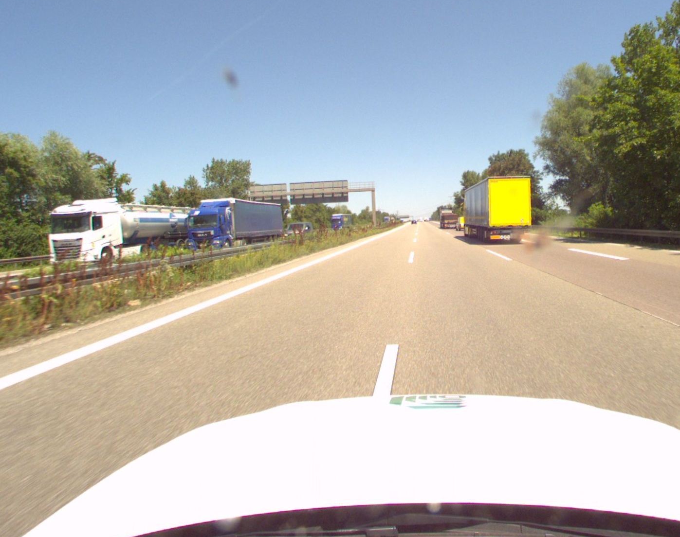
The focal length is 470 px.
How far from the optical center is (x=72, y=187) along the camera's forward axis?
44368 mm

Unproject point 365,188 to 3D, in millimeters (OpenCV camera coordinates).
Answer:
(4538, -12712, 75216)

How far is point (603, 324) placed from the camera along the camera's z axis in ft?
20.7

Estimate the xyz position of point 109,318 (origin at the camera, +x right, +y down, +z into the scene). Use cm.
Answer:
(-397, 83, 941)

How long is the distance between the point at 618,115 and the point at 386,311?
22589 millimetres

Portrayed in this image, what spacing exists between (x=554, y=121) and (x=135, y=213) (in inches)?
1922

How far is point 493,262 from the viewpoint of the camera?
52.9 feet

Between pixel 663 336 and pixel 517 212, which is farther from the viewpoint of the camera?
pixel 517 212

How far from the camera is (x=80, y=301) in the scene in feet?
32.4

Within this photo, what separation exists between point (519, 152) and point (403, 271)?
222 ft

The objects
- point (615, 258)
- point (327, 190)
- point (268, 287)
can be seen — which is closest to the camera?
point (268, 287)

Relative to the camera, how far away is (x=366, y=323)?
734 centimetres

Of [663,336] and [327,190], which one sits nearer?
[663,336]

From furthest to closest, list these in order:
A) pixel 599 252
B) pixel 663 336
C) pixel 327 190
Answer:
pixel 327 190 → pixel 599 252 → pixel 663 336

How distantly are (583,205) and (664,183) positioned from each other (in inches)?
1450

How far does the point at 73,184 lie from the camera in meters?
44.3

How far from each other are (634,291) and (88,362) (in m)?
9.17

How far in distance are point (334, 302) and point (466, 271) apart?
236 inches

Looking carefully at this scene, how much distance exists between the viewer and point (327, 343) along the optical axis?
246 inches

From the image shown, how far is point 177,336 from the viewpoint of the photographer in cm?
733

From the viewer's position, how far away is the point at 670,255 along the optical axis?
15878 millimetres

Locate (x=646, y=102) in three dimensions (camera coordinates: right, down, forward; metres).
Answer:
(17.34, -9.16, 23.41)

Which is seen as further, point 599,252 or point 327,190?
point 327,190
